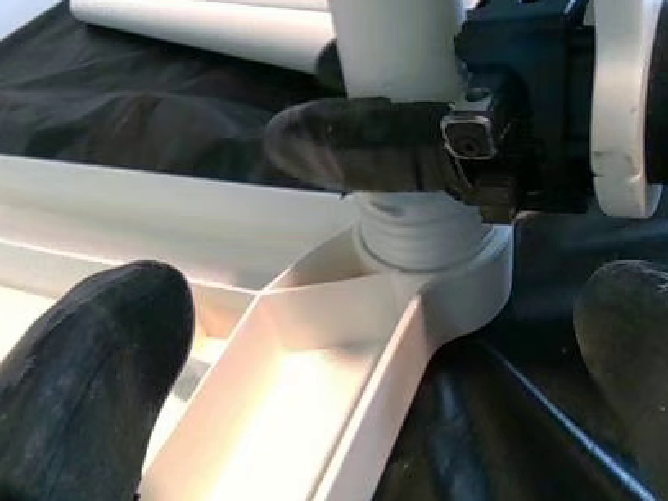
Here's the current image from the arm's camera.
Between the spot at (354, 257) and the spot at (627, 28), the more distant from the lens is the spot at (354, 257).
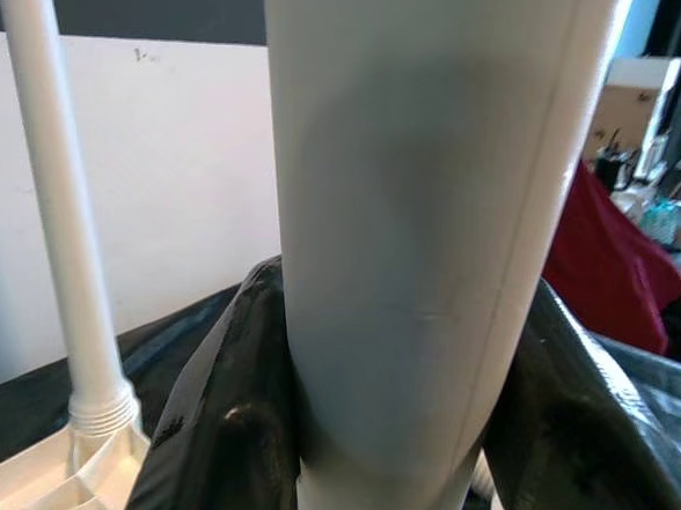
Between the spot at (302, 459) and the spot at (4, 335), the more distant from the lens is the spot at (4, 335).
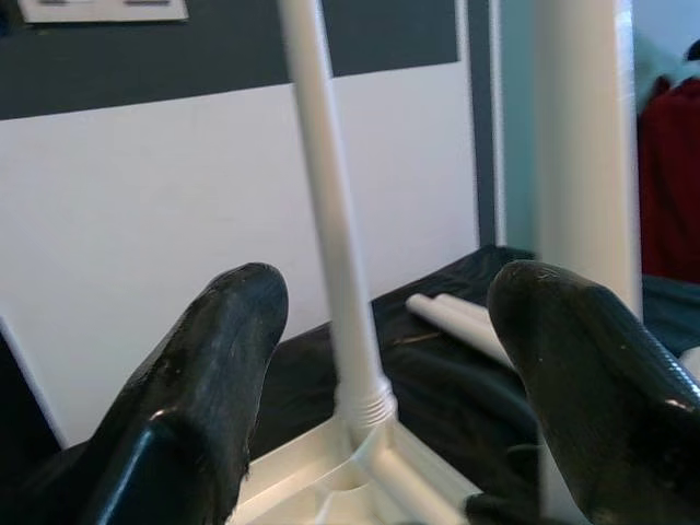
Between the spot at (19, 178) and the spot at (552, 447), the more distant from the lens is the spot at (19, 178).
